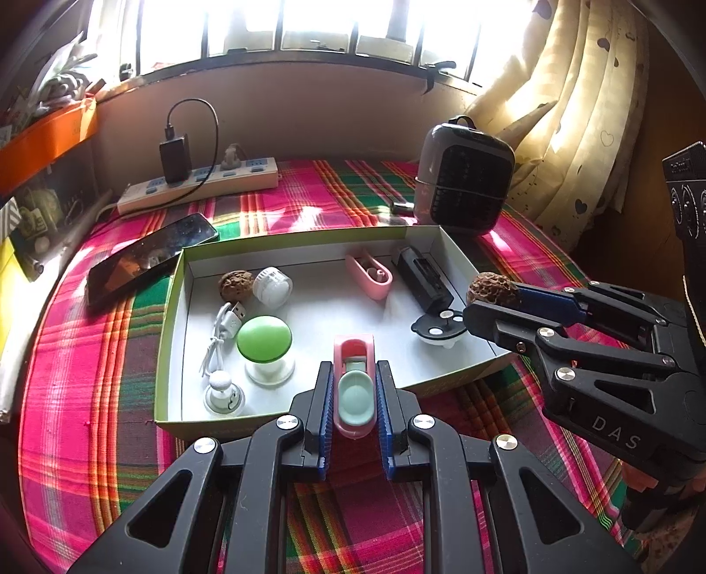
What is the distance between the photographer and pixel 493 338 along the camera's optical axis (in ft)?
0.391

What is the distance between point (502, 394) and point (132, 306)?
0.320m

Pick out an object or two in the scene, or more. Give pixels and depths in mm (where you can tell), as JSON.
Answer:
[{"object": "grey portable heater", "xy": [463, 177], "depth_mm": 260}, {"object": "white power strip", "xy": [237, 184], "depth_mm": 330}, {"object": "black phone", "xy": [146, 261], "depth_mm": 212}, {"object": "shallow open green cardboard box", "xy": [170, 309], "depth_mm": 153}, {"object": "pink plaid tablecloth", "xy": [88, 375]}]

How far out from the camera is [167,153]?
0.893 feet

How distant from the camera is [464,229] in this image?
1.006 feet

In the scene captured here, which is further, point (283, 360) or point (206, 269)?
point (206, 269)

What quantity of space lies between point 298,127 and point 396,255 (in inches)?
14.37

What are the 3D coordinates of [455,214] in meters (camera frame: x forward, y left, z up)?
(0.292, -0.120, 0.100)

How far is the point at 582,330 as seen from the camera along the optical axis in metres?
0.235

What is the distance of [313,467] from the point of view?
0.213 ft

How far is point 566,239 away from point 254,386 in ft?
3.266

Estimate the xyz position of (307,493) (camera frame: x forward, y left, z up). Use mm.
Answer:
(121, 25, -107)

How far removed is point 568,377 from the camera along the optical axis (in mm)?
65

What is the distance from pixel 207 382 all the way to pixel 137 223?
284 mm

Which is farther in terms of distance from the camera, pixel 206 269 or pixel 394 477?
pixel 206 269

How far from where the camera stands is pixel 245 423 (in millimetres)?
118

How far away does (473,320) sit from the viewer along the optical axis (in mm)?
128

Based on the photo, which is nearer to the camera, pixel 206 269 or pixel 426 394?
pixel 426 394
